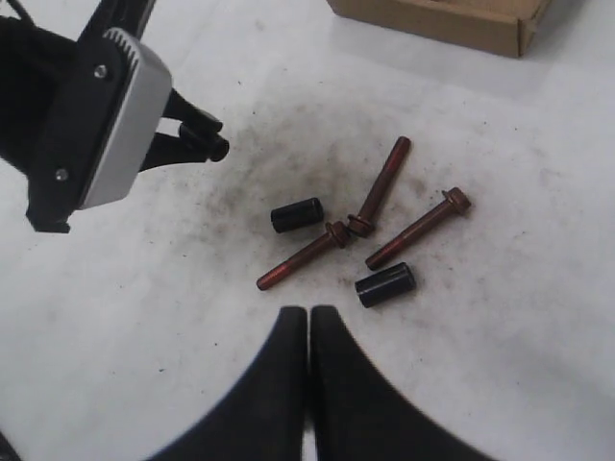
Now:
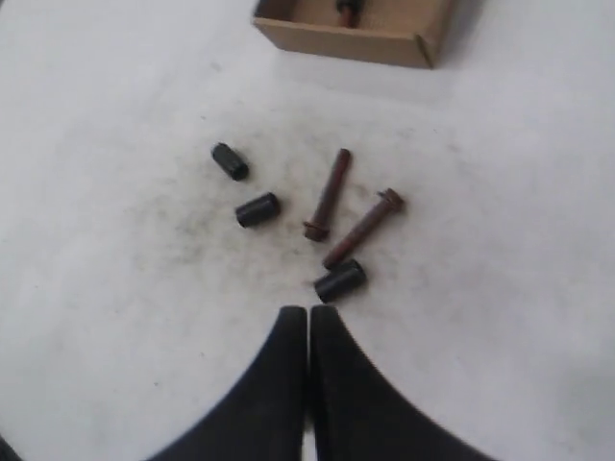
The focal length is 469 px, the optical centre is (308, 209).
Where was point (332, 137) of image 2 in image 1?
[390, 122]
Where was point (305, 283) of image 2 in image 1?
[342, 281]
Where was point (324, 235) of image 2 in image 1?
[369, 231]
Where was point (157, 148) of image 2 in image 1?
hidden
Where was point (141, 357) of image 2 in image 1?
[144, 340]
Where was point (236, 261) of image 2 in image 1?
[264, 247]
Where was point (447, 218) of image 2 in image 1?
[520, 230]
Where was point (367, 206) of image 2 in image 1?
[424, 203]
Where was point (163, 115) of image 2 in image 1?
[193, 74]
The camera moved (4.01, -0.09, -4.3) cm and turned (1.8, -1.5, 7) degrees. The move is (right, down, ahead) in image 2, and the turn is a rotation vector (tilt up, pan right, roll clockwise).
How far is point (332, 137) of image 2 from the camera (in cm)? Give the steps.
In image 1: (390, 122)
Lens distortion: small
Without the rotation = (390, 122) rotated by (-1.8, 1.5, -7) degrees = (392, 127)
Shift in x = 392 − 332 = 60 px
Pixels from centre = 392 − 308 = 84 px
Depth = (focal length × move right − pixels from centre × move ahead) / shift = (469 × 4.01 − 84 × (-4.3)) / 60 = (1880.69 − (-361.2)) / 60 = 2241.89 / 60 = 37.4 cm
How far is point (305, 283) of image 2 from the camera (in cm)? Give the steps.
In image 1: (342, 281)
Lens distortion: small
Without the rotation = (342, 281) rotated by (-1.8, 1.5, -7) degrees = (364, 291)
Shift in x = 364 − 305 = 59 px
Pixels from centre = 364 − 308 = 56 px
Depth = (focal length × move right − pixels from centre × move ahead) / shift = (469 × 4.01 − 56 × (-4.3)) / 59 = (1880.69 − (-240.8)) / 59 = 2121.49 / 59 = 36.0 cm
